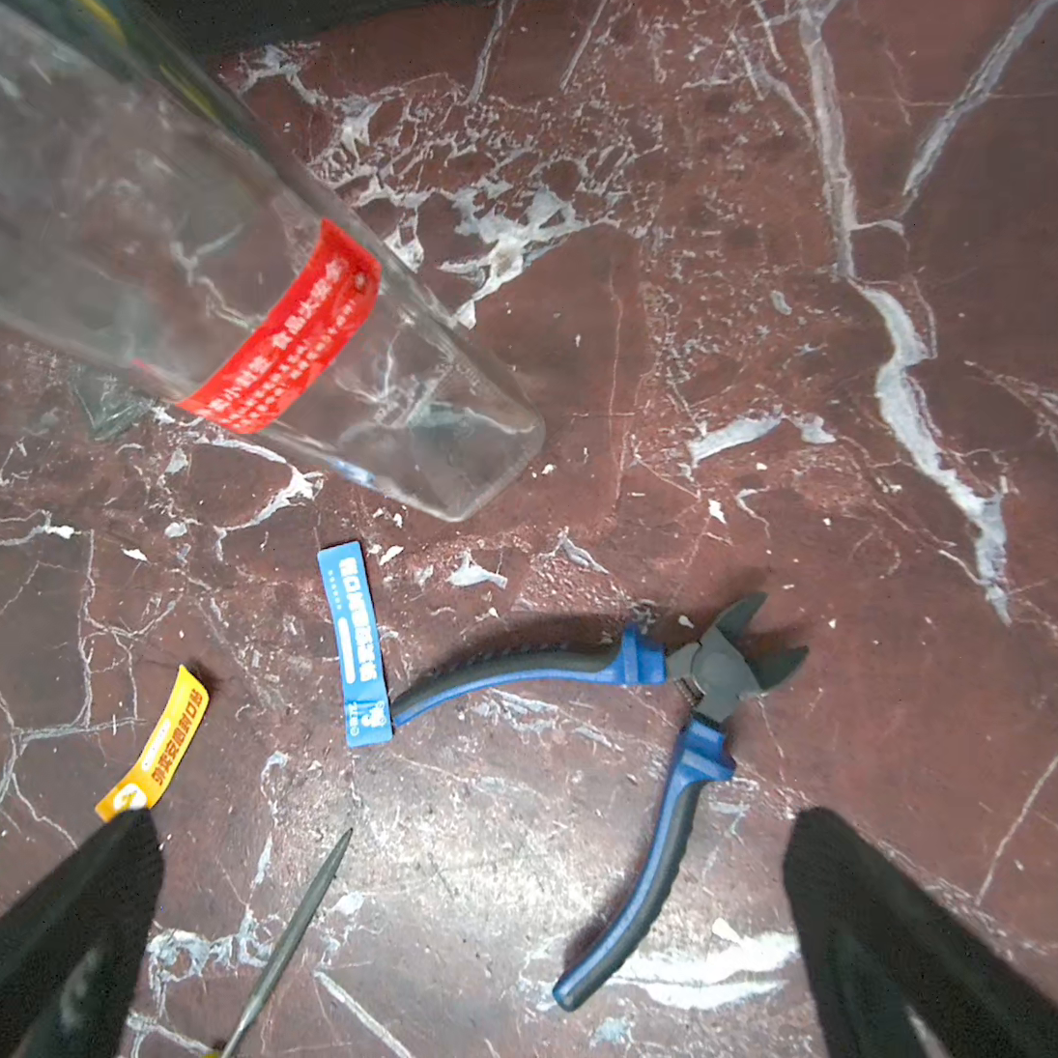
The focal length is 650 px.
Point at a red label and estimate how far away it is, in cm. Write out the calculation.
Location: (326, 304)
Endpoints: (222, 425), (362, 248)
Size in pixels = √((362 - 222)² + (425 - 248)²) = 226 px
True size ≈ 4.8 cm
Distance = focal length × true size / size in pixels = 650 × 4.8 / 226 = 13.8 cm
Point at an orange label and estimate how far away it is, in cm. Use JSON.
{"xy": [132, 784], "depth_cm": 31.9}
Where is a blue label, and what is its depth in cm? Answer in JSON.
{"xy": [345, 574], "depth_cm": 29.0}
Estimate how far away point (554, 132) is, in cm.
28.0
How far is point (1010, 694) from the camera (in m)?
0.212
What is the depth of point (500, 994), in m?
0.255
